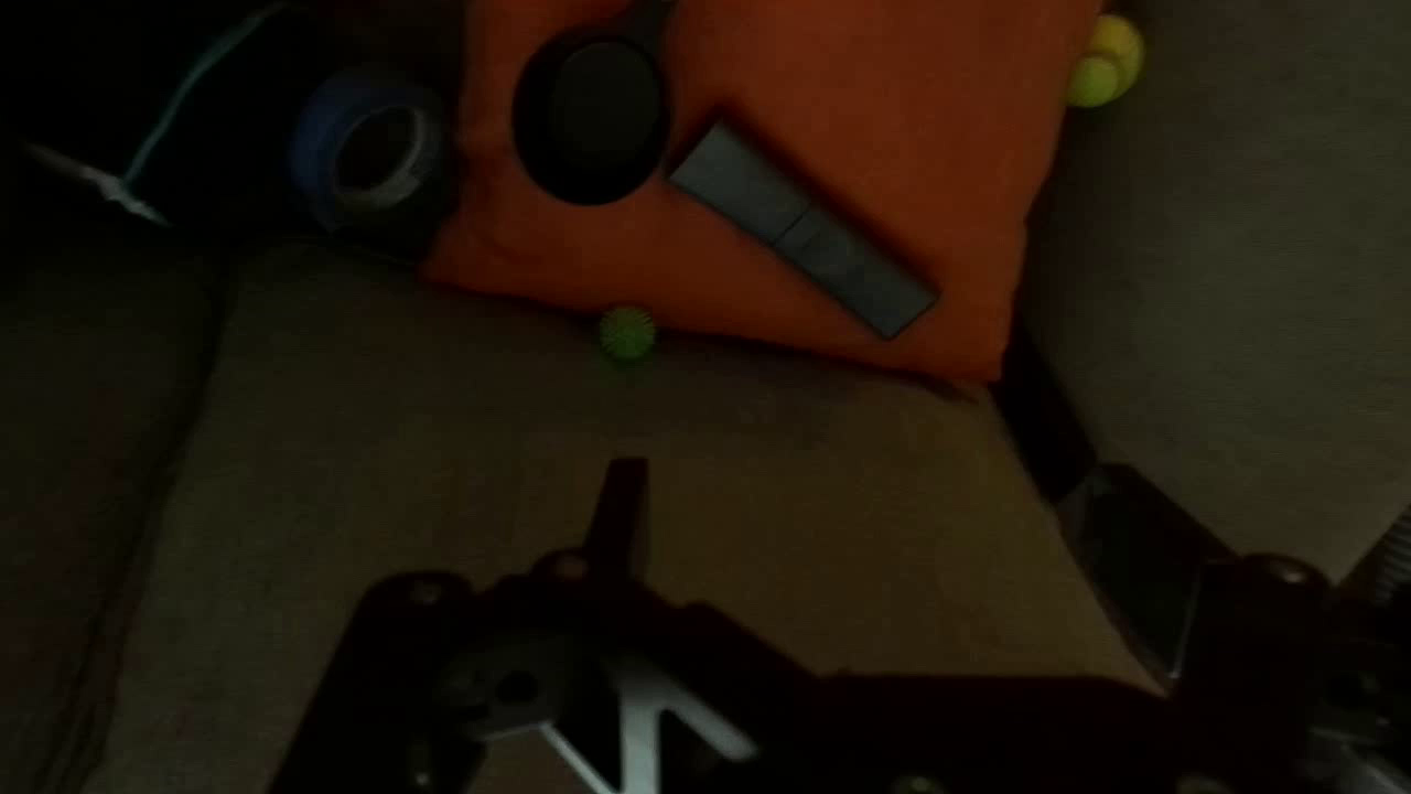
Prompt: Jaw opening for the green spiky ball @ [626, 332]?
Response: 4.0 centimetres

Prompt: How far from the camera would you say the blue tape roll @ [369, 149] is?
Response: 54.9 centimetres

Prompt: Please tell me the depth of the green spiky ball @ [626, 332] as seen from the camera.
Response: 54.5 centimetres

